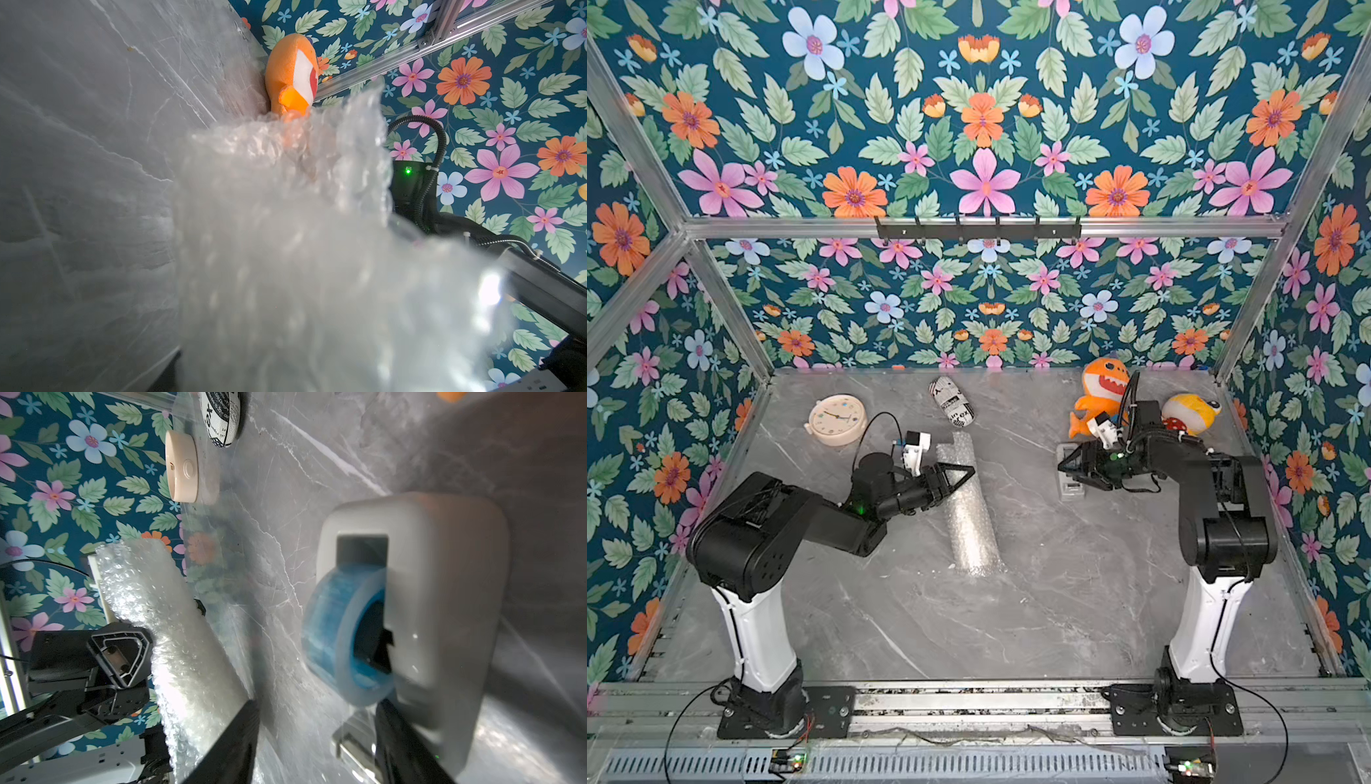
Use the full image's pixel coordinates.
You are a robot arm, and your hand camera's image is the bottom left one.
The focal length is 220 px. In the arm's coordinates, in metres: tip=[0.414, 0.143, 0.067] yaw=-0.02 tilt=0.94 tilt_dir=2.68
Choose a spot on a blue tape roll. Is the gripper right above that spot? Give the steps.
Blue tape roll: at (337, 632)
Spot straight below the gripper: (386, 671)
Offset right in the image ~ 0.022 m, ignoring height (the point only appears left of the landing spot because of the viewpoint)
Offset up in the image ~ 0.039 m
Image right, in the arm's axes = (cos(yaw), sin(yaw)) = (cos(-0.02), sin(-0.02)) = (1.000, -0.020)
Image up, in the arm's axes = (-sin(yaw), cos(yaw)) = (0.020, 1.000)
Move = offset right * image right + offset up * image up = 0.022 * (1.000, -0.020) + 0.039 * (0.020, 1.000) = (0.023, 0.039) m
Goal = tip + move = (0.414, 0.143) + (0.023, 0.039) = (0.437, 0.182) m
Length of the move = sqrt(0.023**2 + 0.039**2) = 0.045 m
Lined up (within 0.02 m)? 0.045 >= 0.02, so no
